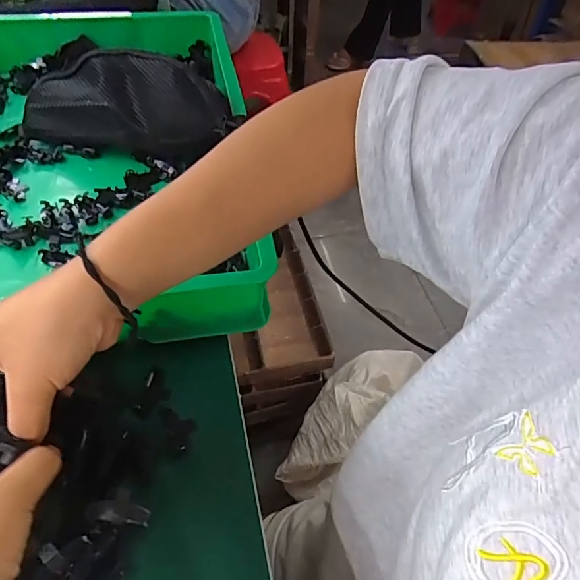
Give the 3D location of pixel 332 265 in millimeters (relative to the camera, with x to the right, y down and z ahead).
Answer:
(119, -69, 1257)

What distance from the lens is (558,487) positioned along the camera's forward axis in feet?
0.630

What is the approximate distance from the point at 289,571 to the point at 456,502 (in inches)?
11.35

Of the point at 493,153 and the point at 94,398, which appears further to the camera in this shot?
the point at 94,398

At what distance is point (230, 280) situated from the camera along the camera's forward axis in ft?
1.161

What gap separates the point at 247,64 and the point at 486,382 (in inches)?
55.67

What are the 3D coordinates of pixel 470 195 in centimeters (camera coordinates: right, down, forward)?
(10.0, -5.2, 25.0)

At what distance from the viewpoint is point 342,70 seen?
2360 mm

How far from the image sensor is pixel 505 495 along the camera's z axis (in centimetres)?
20.6

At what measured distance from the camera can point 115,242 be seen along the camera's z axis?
0.246m

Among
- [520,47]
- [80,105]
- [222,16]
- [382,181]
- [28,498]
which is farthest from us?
[520,47]

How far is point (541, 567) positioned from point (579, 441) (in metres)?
0.059

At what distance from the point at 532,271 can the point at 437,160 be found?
0.081m

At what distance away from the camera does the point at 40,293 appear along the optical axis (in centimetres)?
23.2

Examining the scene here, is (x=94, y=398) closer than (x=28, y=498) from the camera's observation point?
No

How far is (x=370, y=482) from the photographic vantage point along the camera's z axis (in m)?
0.357

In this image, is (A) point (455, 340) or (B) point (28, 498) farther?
(A) point (455, 340)

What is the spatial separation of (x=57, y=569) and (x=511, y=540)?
0.844ft

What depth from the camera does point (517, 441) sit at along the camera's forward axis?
0.214 meters

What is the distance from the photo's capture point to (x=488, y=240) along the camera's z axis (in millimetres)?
254

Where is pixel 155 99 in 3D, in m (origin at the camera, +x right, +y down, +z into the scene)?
(-0.148, -0.208, 0.493)

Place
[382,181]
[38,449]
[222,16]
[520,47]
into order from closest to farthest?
[38,449]
[382,181]
[222,16]
[520,47]

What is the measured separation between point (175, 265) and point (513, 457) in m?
0.209
